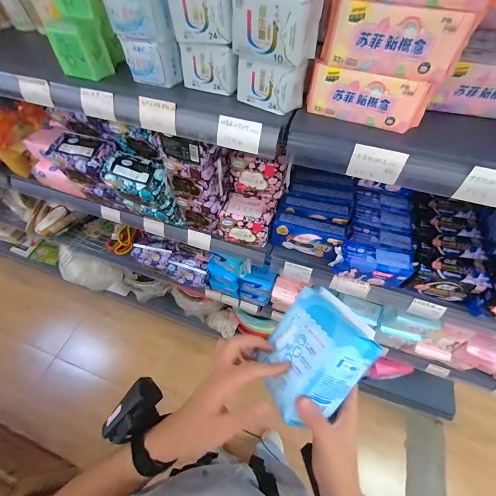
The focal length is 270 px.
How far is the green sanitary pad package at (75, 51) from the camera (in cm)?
44.6
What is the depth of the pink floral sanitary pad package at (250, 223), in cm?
68.1
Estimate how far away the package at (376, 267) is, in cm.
59.4
